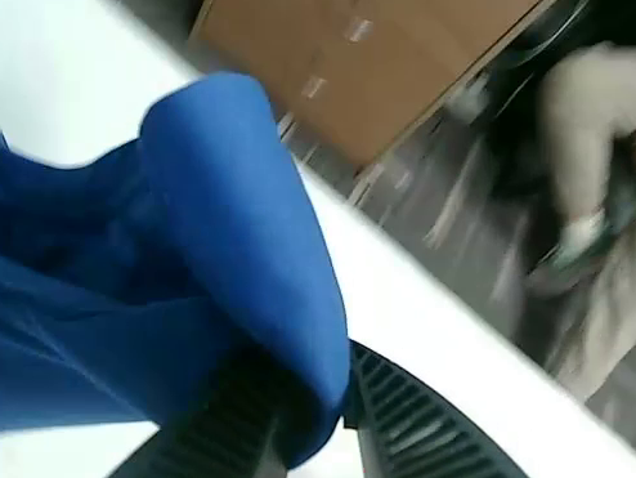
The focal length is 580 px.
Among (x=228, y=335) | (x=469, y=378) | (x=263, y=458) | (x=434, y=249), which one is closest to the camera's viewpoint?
(x=263, y=458)

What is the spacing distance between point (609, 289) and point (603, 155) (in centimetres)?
31.8

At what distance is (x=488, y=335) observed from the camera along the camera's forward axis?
46.4 cm

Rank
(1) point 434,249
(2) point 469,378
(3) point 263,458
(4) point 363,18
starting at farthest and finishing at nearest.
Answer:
1. (1) point 434,249
2. (4) point 363,18
3. (2) point 469,378
4. (3) point 263,458

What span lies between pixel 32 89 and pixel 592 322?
1.222 metres

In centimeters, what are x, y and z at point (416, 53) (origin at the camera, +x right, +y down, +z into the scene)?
(20.0, -37.5, 118.3)

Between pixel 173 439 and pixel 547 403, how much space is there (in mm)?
434

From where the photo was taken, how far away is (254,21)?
51.24 inches

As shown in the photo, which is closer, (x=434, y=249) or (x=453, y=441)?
(x=453, y=441)

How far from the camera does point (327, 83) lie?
133.3cm

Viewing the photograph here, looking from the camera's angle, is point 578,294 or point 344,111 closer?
point 344,111

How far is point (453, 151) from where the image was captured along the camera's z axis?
1648 mm

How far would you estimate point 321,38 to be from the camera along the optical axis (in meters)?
1.259

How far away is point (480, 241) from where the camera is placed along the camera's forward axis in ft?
5.032

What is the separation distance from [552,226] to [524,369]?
1.363 metres

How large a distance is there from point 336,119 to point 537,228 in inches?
27.79

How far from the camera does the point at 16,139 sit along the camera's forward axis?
0.362m

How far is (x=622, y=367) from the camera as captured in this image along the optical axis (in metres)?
1.554

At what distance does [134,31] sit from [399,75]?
2.874 feet

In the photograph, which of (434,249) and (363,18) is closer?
(363,18)

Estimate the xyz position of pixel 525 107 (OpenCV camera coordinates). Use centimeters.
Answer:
(61.6, -39.0, 170.0)

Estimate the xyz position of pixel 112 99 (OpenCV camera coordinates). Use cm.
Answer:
(-13.5, -9.2, 40.4)

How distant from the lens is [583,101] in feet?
4.226
